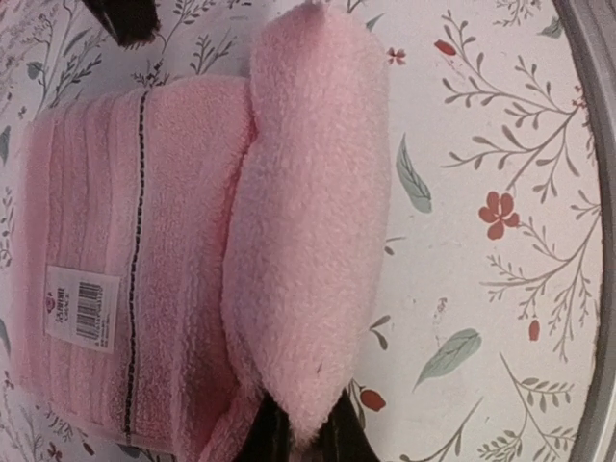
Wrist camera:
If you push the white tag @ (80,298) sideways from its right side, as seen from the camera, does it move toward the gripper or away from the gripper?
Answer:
Away from the gripper.
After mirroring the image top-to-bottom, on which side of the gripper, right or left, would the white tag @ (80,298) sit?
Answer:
Left.
